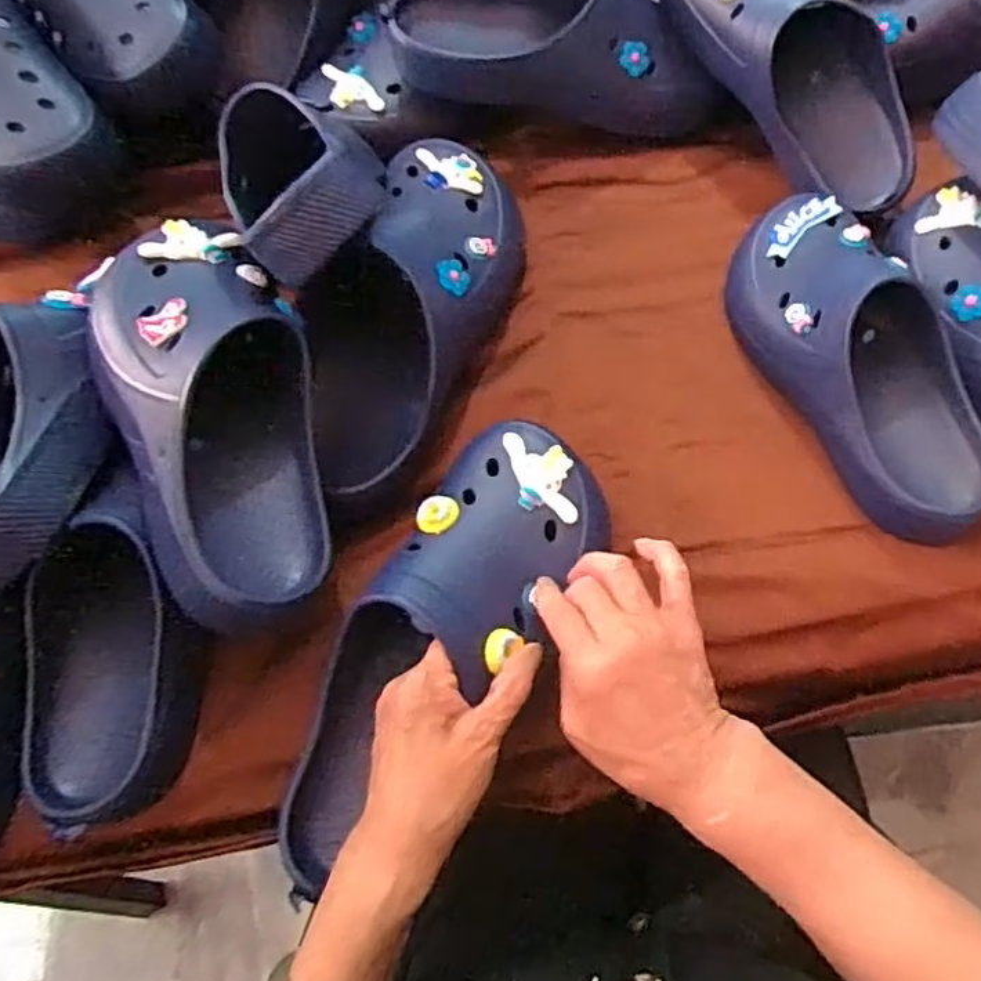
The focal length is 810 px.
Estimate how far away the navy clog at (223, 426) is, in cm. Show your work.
Endpoints: (156, 229), (288, 618)
Real size ~ 24.1 cm
Apparent size = sqrt((288 - 156)**2 + (618 - 229)**2) = 411 px
Depth = focal length * real size / apparent size = 810 * 24.1 / 411 = 47.5 cm
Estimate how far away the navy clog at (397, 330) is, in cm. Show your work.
Endpoints: (497, 174), (320, 483)
Real size ~ 24.4 cm
Apparent size = sqrt((497 - 320)**2 + (483 - 174)**2) = 356 px
Depth = focal length * real size / apparent size = 810 * 24.4 / 356 = 55.5 cm
